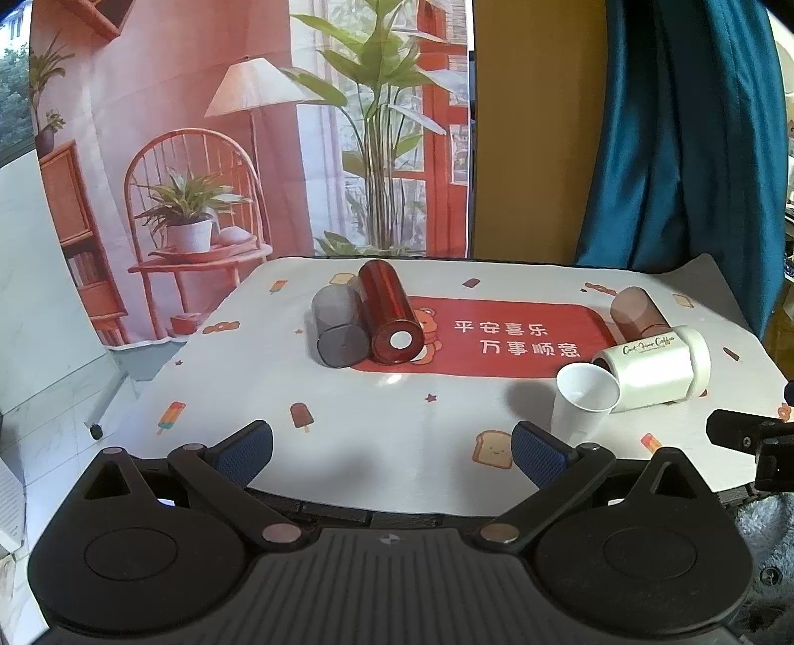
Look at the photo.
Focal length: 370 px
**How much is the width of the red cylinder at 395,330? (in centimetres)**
5.6 cm or so.

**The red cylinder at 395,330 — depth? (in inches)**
It's roughly 16.6 in from the lens.

